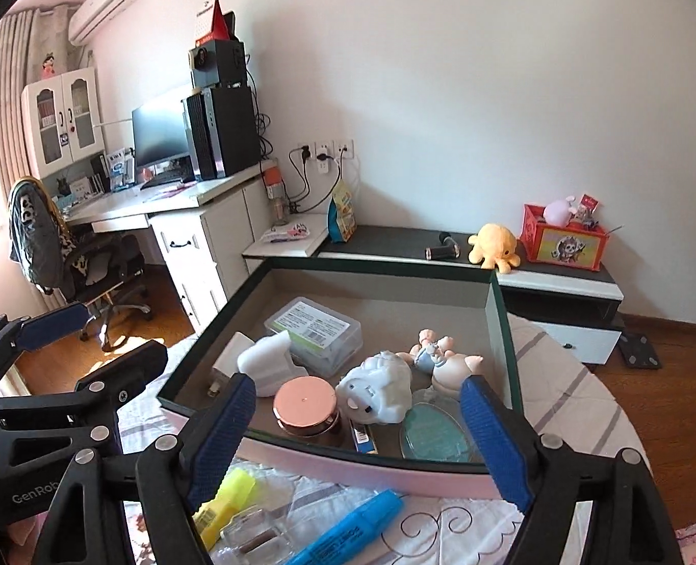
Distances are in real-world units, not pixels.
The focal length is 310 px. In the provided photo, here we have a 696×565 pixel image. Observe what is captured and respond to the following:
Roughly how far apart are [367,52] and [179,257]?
1095mm

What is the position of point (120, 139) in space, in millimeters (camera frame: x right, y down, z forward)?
(-1541, -991, 1551)

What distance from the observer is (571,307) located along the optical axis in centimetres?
93.0

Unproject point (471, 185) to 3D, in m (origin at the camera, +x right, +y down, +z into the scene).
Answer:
(0.502, -0.401, 1.173)

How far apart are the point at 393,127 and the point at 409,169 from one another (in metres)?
0.19

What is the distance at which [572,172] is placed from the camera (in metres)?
0.99

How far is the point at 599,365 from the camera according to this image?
3.367 feet

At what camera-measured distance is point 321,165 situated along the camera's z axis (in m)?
1.30

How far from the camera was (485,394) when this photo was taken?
9.3 cm

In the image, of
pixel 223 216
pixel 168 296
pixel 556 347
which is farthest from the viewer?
pixel 168 296

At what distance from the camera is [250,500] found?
186 mm

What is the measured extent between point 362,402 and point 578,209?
1.25 metres

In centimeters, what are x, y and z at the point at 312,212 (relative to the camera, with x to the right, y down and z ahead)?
(-16.4, -32.0, 141.3)

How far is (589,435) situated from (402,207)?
121.5 cm

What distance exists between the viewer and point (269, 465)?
211 millimetres

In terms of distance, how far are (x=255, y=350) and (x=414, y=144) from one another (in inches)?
45.08

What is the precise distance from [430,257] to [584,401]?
876mm

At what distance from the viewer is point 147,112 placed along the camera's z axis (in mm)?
1210

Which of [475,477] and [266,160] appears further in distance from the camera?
[266,160]

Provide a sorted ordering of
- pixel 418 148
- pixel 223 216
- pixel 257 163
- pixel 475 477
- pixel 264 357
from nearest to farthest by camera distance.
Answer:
pixel 475 477 < pixel 264 357 < pixel 223 216 < pixel 418 148 < pixel 257 163

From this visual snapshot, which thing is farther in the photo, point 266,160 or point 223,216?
point 266,160

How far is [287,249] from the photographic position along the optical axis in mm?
1162

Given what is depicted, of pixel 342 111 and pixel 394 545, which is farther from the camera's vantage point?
pixel 342 111
